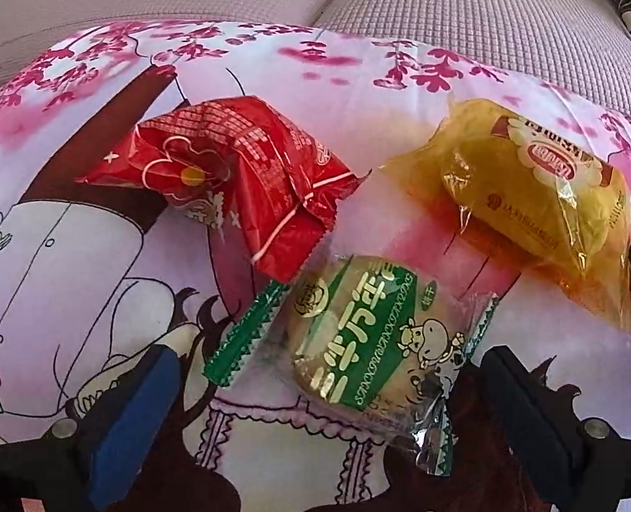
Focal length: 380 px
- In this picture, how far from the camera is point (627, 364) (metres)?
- Somewhere near 0.110 metres.
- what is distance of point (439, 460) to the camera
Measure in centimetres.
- It's 9.7 centimetres away.
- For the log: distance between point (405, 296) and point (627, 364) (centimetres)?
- Close to 10.4 centimetres.
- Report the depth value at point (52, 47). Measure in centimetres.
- It's 22.2 centimetres away.
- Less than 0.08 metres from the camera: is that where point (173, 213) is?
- no
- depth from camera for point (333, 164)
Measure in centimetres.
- Its depth is about 12.4 centimetres.
